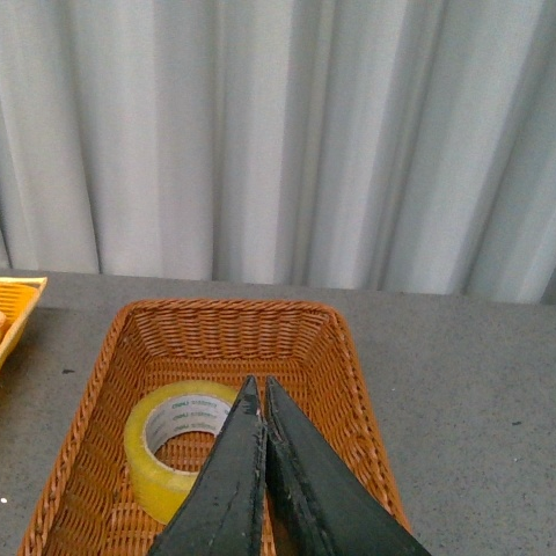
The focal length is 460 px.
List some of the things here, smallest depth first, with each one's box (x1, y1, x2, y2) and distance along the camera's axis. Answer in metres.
- brown wicker tray: [19, 300, 409, 556]; 0.337 m
- yellow tape roll: [124, 380, 236, 524]; 0.395 m

